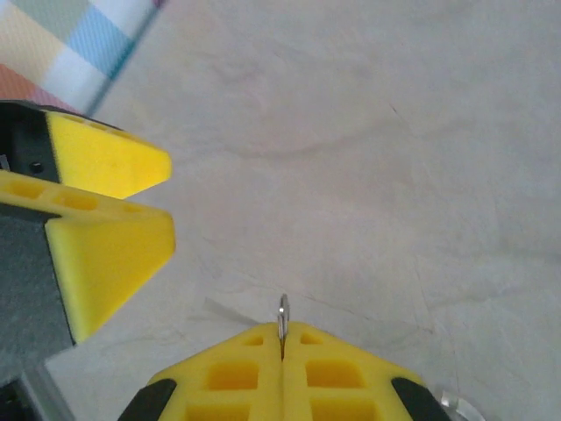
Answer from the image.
[request] Compute the norm of the vector from the surface at (351, 71) to the surface at (541, 94). (in centimeters) No need to be exact. Say it as you would aloud.
[reply] seventeen centimetres
[request] Compute the norm of the vector from the surface at (530, 336) to the surface at (297, 333). (in centimeters) No need to be exact. Say it as you would aloud.
[reply] twenty-two centimetres
[request] Compute the norm of the vector from the surface at (57, 236) to the surface at (371, 296). (in centimeters) No need to be exact. Say it as you would aloud.
[reply] twenty-five centimetres
[request] Checking: how far is the surface at (456, 46) from my camera right now in centimeters? No need to be exact. Say it as you would aloud.
[reply] thirty-two centimetres
[request] Tell me how far into the scene the surface at (371, 296) sits, measured from the camera. (in centimeters) No need to be exact. Say it as you would aloud.
[reply] twenty-eight centimetres
[request] Along the viewing direction, how far away is the surface at (297, 333) in centimeters? No need to be exact. Say it as you would aloud.
[reply] eight centimetres
[request] What is the depth value of the surface at (57, 236) in centimeters? No need to be exact. Say it as you would aloud.
[reply] eight centimetres
